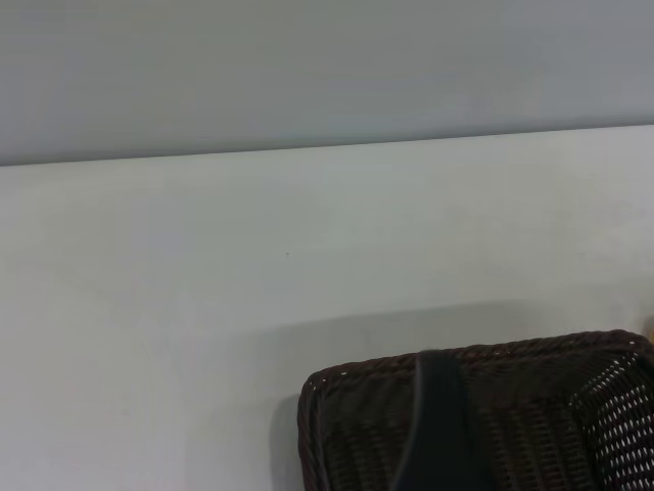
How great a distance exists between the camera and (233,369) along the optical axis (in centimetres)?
53.9

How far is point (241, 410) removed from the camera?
52.3cm

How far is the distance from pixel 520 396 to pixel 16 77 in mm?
504

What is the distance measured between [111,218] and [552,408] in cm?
43.5

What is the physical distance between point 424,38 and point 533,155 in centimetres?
22.9

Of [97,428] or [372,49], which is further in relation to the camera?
[372,49]

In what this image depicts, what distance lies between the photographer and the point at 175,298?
561mm

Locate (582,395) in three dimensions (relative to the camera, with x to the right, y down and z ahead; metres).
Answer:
(0.215, 0.123, 0.546)

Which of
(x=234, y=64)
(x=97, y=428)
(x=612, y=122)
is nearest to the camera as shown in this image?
(x=97, y=428)

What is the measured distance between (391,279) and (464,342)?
91 mm

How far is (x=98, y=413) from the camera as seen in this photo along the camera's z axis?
50.0cm

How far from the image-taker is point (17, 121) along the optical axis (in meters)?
0.57

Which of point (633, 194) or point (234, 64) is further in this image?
point (633, 194)

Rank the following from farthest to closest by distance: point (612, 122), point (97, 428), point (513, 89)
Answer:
1. point (612, 122)
2. point (513, 89)
3. point (97, 428)

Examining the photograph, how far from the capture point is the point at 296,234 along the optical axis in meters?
0.62

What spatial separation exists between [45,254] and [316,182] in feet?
0.87

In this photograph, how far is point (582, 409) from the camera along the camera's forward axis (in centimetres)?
54.8

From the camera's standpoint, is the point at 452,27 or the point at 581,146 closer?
the point at 452,27

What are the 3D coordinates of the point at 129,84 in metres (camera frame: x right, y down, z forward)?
(-0.182, -0.150, 0.560)

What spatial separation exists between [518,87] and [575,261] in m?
0.20

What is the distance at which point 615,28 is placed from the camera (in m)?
0.62

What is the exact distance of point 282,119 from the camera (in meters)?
0.65

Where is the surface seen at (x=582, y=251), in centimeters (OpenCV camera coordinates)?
(26.7, -0.2, 67.6)
